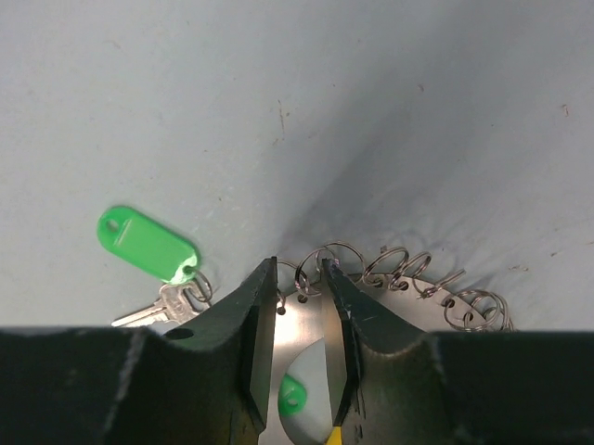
To place the green-tagged key at column 128, row 234 at the horizontal centre of the image, should we move it left or right? -> right
in the picture, is the green-tagged key at column 128, row 234 down or up relative to the silver key at column 172, row 306? -> up
Horizontally, is the silver key at column 172, row 306 to the left or right of the gripper in the frame? -> left
